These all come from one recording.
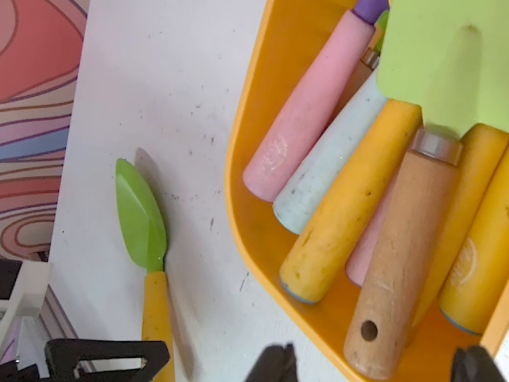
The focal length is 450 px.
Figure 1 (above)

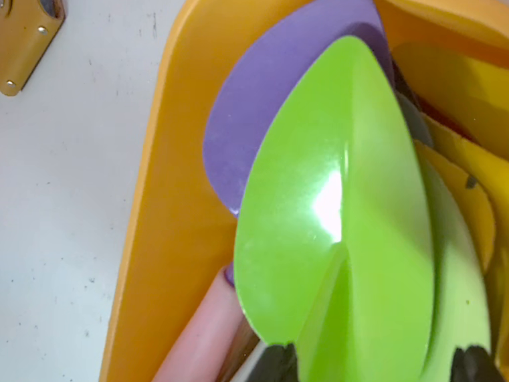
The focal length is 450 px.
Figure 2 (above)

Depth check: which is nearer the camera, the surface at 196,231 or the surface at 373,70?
surface at 373,70
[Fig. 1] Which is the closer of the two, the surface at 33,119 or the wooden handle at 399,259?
wooden handle at 399,259
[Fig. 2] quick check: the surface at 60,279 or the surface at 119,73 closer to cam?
surface at 119,73
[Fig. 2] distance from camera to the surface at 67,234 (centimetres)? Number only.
42.2
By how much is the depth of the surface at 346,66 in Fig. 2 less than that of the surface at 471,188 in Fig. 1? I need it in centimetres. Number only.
6.1
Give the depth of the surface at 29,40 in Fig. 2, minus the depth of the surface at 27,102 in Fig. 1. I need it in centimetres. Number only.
-25.5
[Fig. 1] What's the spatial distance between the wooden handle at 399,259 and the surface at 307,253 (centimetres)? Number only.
5.5
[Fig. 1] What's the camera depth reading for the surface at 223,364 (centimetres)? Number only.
39.6
